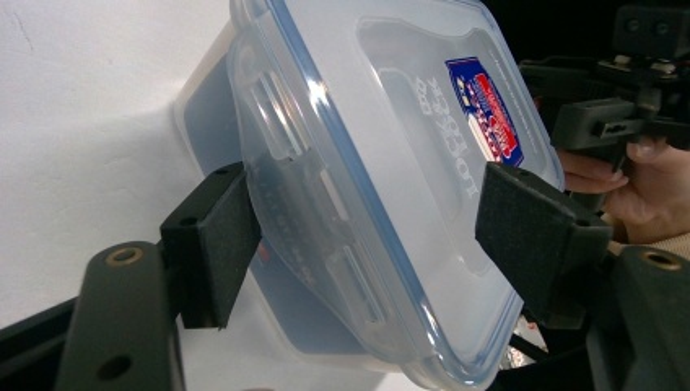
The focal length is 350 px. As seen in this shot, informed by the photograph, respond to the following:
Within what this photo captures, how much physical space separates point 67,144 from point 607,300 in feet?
0.448

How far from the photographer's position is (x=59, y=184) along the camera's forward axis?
0.096 m

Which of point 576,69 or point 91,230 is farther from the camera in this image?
point 576,69

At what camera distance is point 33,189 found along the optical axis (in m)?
0.092

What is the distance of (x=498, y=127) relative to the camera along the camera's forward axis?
0.484 feet

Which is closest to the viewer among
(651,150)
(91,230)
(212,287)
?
(212,287)

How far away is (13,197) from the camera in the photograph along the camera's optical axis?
8.9 cm

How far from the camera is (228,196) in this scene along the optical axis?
77 millimetres

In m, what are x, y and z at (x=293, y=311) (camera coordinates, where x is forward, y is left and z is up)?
(0.115, 0.017, -0.038)

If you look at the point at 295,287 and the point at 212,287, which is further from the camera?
the point at 295,287

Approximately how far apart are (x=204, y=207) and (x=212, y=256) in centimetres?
1.0

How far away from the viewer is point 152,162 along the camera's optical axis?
11.6 centimetres

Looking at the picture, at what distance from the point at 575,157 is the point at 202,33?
0.741ft

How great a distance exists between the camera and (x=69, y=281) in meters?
0.091

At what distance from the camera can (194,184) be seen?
123 mm

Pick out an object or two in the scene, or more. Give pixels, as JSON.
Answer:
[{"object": "container", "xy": [366, 163]}]

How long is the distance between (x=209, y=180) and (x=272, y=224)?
1.9 cm

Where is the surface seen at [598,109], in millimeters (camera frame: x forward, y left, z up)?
(177, -128, 43)
